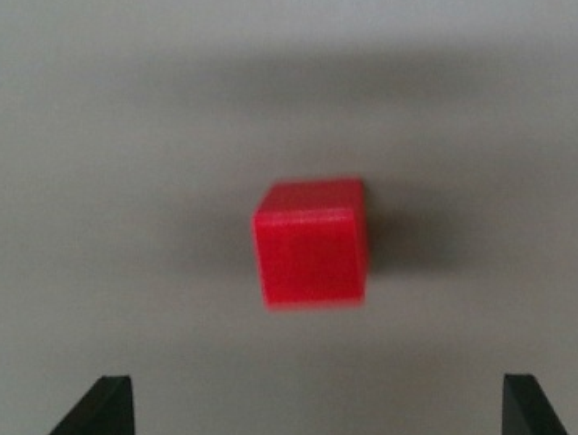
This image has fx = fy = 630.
Aligning the TCP with the red block seen at column 309, row 222 requires a shift to the left.
The gripper's remaining advance to be level with the red block seen at column 309, row 222 is 11.9 centimetres.
